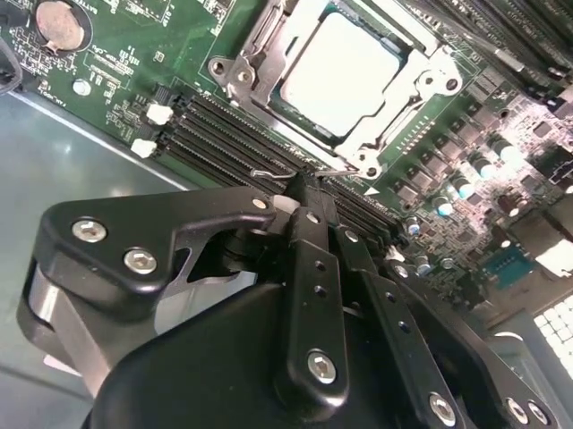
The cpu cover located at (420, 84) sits 6 in from the camera.
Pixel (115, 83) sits 7 in from the camera.
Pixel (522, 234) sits 8 in from the camera.
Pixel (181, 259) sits 4 in from the camera.
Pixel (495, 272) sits 9 in from the camera.
